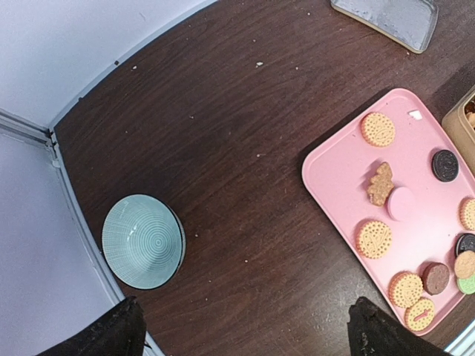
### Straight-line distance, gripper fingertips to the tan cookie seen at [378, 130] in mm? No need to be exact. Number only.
292

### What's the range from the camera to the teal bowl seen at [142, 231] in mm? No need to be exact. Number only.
297

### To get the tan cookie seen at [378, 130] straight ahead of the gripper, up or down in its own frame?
up

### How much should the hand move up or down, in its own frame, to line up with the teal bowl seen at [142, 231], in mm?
down: 89

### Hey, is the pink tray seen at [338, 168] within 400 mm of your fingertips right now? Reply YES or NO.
YES

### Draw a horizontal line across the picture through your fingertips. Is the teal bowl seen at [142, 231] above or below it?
above

